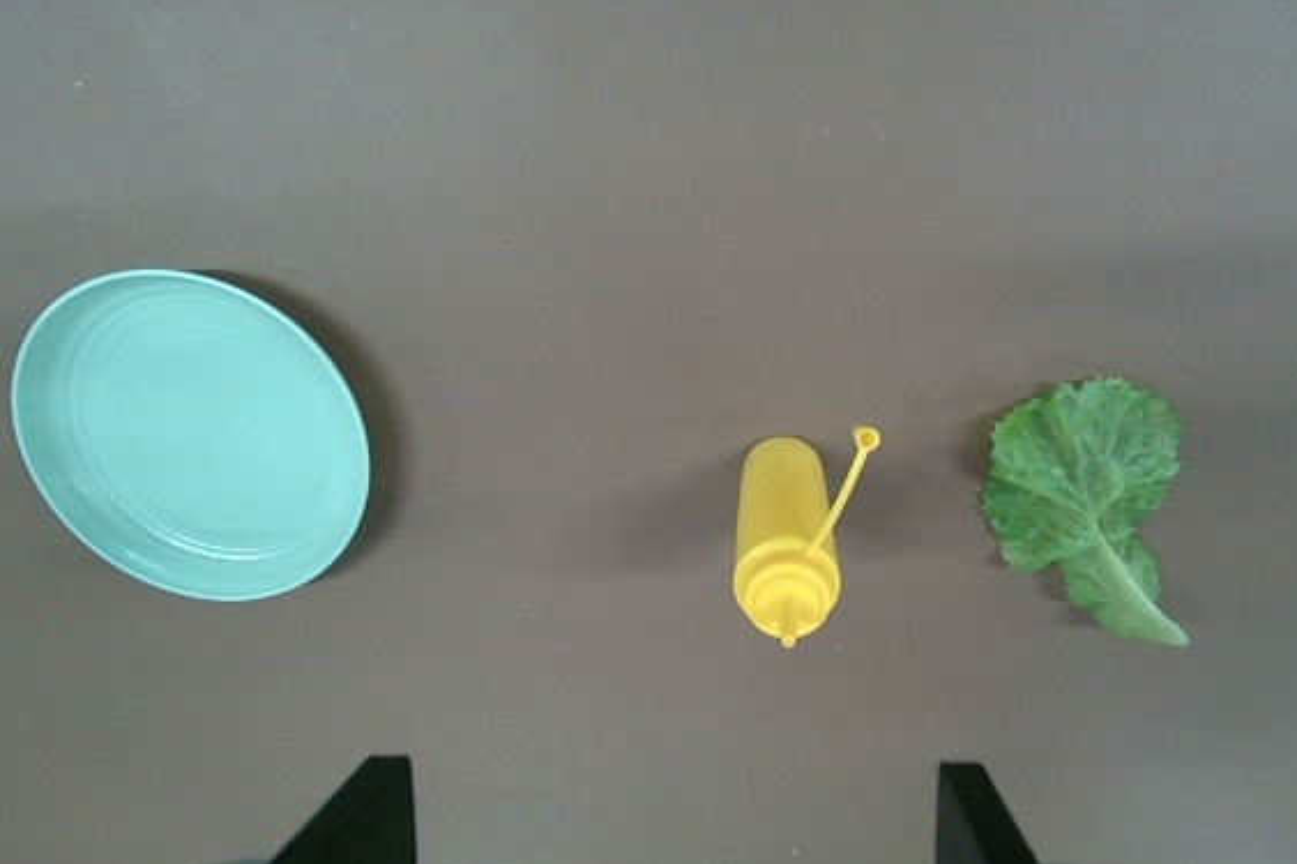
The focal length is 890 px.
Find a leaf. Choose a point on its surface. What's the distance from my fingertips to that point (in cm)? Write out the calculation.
Where the fingertips would meet: pixel (684, 782), depth ≈ 16.4 cm
Leaf: pixel (1083, 496), depth ≈ 50.1 cm
Forward = object depth - fingertip depth = 50.1 - 16.4 = 33.7 cm
Right of the fingertips ≈ 20.3 cm
Down from the fingertips ≈ -3.8 cm
Straight-line distance = √(forward² + right² + down²) = √(33.7² + 20.3² + (-3.8)²) = 39.5 cm
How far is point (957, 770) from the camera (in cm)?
14.2
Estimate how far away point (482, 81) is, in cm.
45.1
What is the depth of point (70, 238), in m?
0.483
